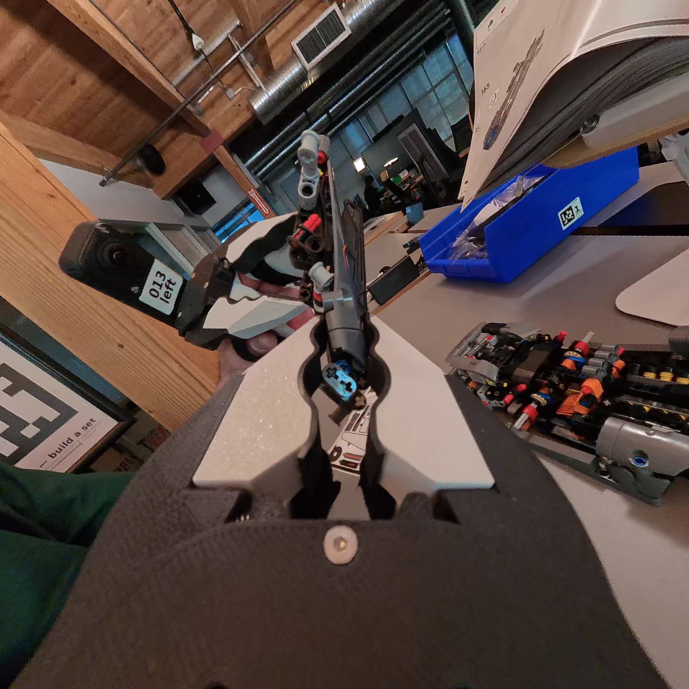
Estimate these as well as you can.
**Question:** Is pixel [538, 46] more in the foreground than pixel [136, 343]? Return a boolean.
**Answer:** true

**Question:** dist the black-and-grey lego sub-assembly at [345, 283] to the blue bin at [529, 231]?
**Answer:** 44.3 cm

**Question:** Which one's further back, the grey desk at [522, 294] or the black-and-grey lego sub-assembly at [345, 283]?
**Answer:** the grey desk

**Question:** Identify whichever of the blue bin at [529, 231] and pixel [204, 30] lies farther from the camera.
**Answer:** pixel [204, 30]

